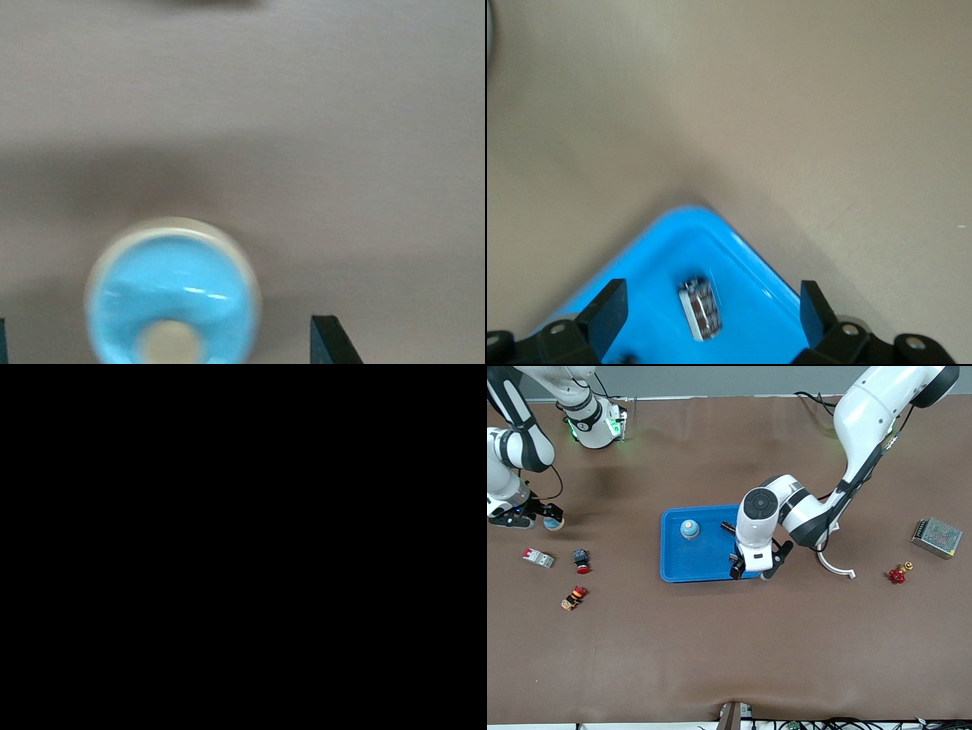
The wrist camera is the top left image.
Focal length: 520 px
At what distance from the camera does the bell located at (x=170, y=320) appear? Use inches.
6.7
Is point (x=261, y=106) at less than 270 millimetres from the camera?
yes
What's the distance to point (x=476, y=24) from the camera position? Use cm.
19.7
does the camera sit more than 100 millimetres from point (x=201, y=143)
yes
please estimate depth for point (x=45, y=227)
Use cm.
19.7
